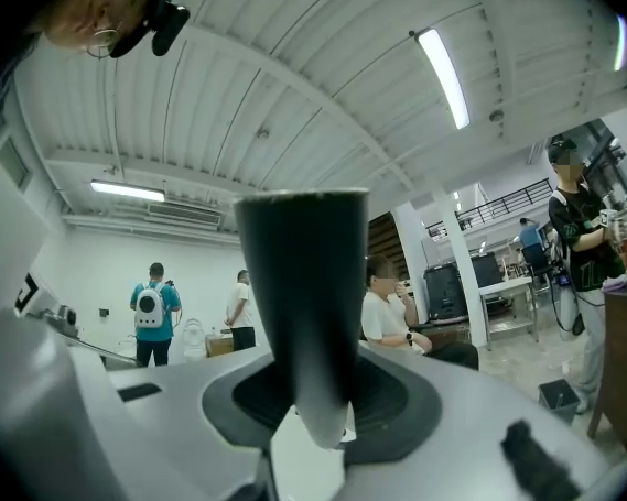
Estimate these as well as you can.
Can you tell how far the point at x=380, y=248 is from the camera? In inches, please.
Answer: ~169.7 inches
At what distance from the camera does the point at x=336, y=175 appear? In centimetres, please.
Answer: ~257.5 centimetres
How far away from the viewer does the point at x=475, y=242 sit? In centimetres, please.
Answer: ~554.2 centimetres
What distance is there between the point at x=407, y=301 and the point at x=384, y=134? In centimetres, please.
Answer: ~209.1 centimetres
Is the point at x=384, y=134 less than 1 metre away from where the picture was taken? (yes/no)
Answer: no
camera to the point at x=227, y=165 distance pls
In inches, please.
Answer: ~82.0 inches
